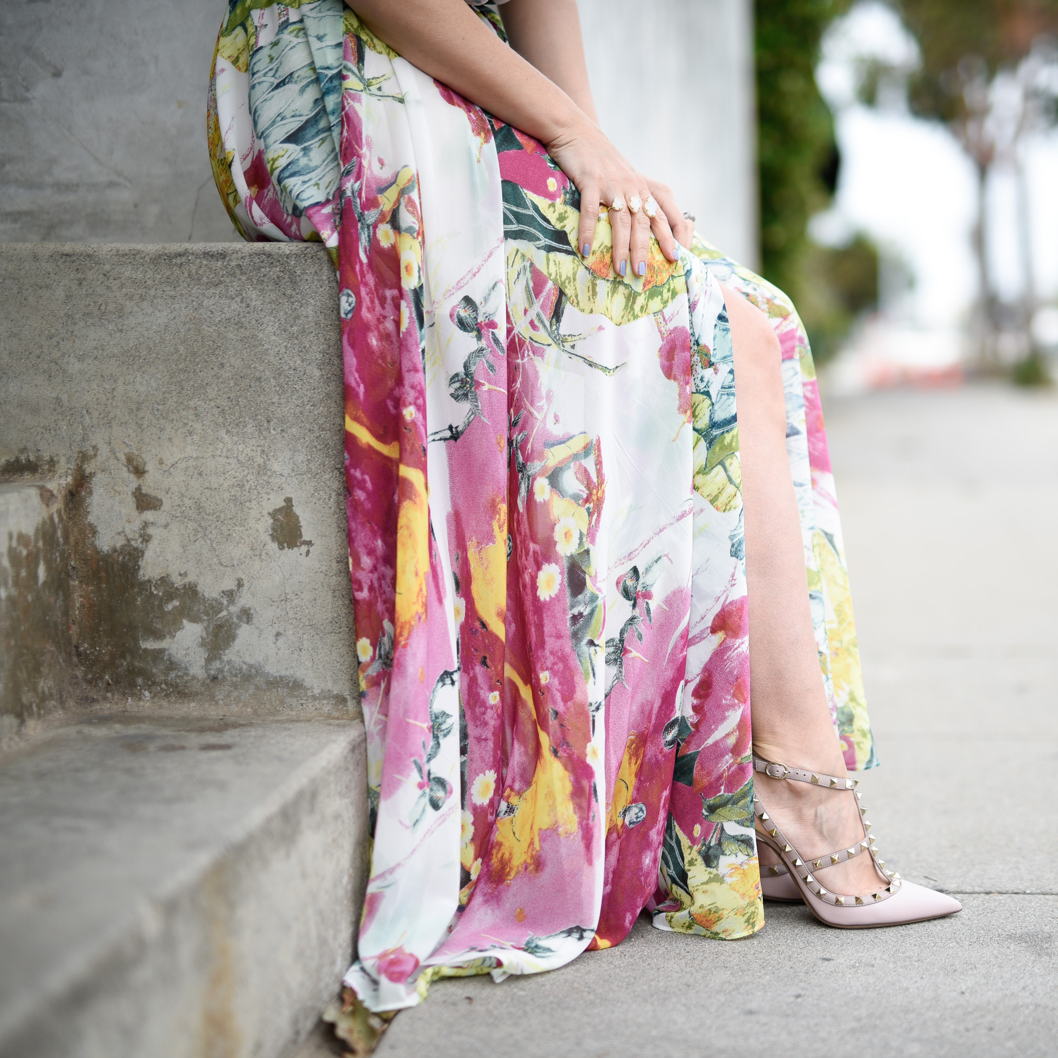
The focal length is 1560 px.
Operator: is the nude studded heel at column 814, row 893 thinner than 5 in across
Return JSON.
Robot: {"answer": true}
